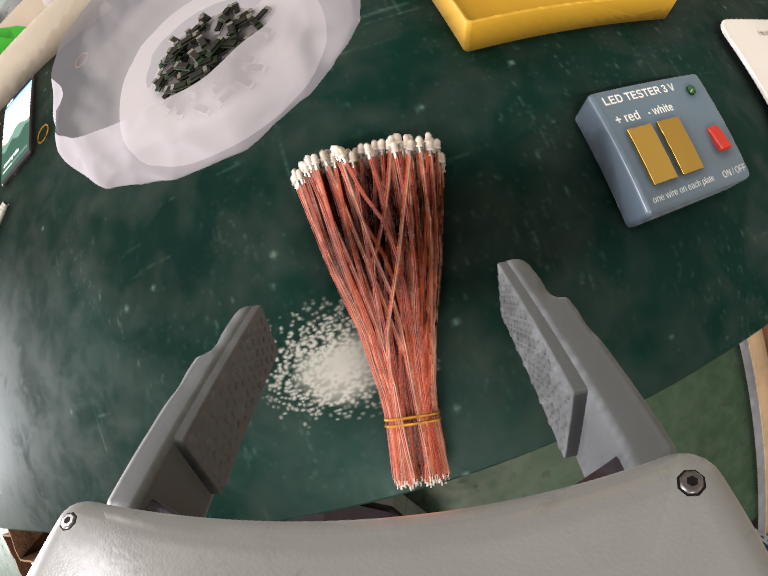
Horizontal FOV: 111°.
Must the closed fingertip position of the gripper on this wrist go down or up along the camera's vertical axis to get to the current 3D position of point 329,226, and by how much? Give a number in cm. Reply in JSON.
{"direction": "up", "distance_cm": 4.1}

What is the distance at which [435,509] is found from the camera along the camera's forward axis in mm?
933

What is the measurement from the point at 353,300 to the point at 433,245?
2.15 inches

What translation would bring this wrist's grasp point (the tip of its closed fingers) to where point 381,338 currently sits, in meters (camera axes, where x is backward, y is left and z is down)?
(-0.078, 0.000, 0.022)

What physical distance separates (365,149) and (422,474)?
18.9 centimetres

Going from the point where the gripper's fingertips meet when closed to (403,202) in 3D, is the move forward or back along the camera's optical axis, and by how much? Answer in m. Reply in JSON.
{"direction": "forward", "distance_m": 0.060}

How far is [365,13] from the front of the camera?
0.919 feet

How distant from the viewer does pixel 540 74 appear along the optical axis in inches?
10.05

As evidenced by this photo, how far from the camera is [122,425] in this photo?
26.9 cm

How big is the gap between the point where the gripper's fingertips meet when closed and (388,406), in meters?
0.098

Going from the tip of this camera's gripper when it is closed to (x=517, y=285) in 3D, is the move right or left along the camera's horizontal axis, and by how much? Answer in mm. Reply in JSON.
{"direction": "right", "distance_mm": 42}

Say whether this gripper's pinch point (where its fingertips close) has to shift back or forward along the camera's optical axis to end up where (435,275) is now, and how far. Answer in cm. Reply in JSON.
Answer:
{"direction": "forward", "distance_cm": 7.4}

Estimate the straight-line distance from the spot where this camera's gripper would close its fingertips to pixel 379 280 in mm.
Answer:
77

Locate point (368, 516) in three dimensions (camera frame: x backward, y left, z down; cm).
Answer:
(-75.5, 3.3, 49.3)

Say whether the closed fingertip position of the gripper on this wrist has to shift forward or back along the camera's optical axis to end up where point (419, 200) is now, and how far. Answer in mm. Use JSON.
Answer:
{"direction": "forward", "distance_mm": 68}

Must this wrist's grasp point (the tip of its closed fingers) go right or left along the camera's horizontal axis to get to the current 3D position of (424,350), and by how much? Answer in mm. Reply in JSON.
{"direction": "right", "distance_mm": 24}

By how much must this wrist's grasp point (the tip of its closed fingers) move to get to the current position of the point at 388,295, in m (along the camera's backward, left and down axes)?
(-0.088, -0.004, -0.002)

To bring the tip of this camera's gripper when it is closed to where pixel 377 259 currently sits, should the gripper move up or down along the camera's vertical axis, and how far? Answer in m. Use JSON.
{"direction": "up", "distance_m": 0.022}

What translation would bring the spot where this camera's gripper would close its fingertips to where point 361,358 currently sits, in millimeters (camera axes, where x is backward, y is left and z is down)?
(-103, 13, 38)

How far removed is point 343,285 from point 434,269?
0.052 meters
